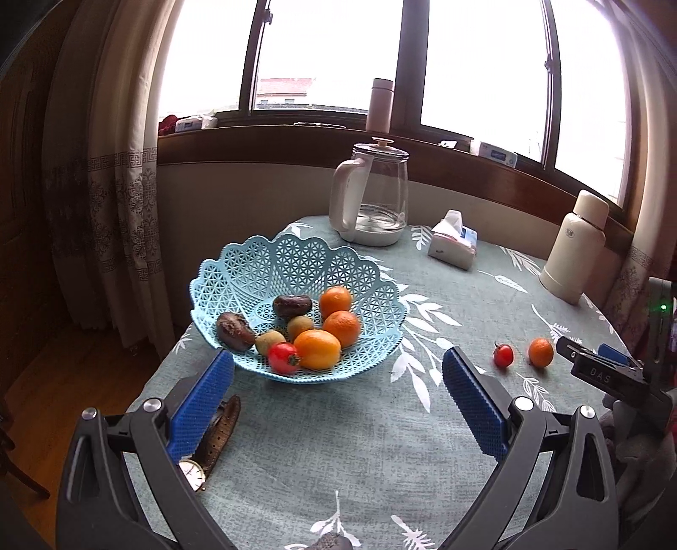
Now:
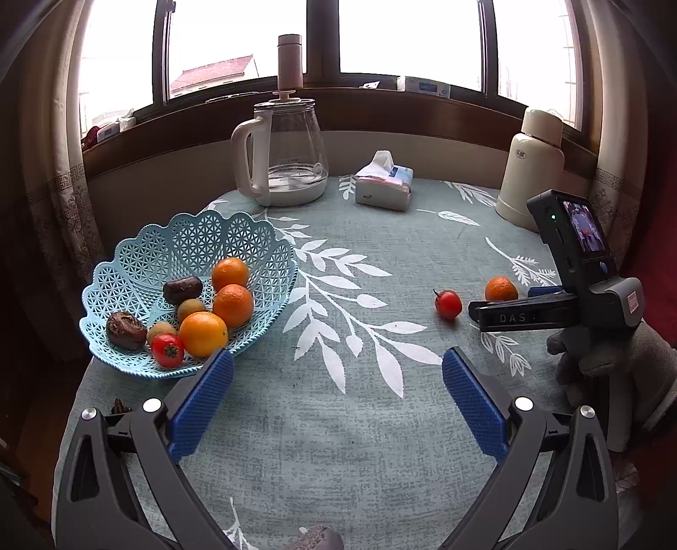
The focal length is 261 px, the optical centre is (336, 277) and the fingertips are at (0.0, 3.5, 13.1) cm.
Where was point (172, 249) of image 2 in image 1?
[274, 264]
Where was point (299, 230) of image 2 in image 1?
[384, 272]
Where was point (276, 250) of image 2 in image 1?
[380, 288]
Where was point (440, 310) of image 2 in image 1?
[497, 359]
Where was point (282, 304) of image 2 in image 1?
[397, 337]
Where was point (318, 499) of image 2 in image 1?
[410, 491]
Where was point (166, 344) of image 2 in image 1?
[290, 353]
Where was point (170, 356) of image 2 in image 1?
[292, 364]
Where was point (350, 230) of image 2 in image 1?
[428, 280]
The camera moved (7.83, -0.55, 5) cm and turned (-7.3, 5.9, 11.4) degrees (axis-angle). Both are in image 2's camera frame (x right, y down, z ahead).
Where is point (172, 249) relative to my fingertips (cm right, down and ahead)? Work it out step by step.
Same point in image 1: (274, 264)
Lens distortion: too large to triangulate
Depth ≈ 26.6 cm
Right of the camera ≈ -19.6 cm
Down from the camera ≈ -3.4 cm
Offset = (right, down, depth) - fingertips = (-19.6, -3.4, 26.6) - (0.0, 3.5, 13.1) = (-19.6, -6.9, 13.5) cm
Between the fingers? no
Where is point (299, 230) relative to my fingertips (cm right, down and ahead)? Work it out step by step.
Same point in image 1: (384, 272)
Lens distortion: small
With the camera's turn undone = (384, 272) rotated by (7.3, -5.9, -11.4) degrees = (352, 232)
Parallax in x = 352 - 299 = 53 px
Pixels from centre = 352 - 336 = 16 px
Depth = (focal length * move right - pixels from centre * move ahead) / parallax = (261 * 7.83 - 16 * 5) / 53 = (2043.63 - 80) / 53 = 1963.63 / 53 = 37.0 cm
Right of the camera = (x - centre x) * depth / focal length = (299 - 336) * 37.0 / 261 = -5.2 cm
Down from the camera = (y - centre y) * depth / focal length = (230 - 277) * 37.0 / 261 = -6.7 cm
Offset = (right, down, depth) - fingertips = (-5.2, -6.7, 37.0) - (0.0, 3.5, 13.1) = (-5.2, -10.2, 23.9) cm
Between the fingers? no
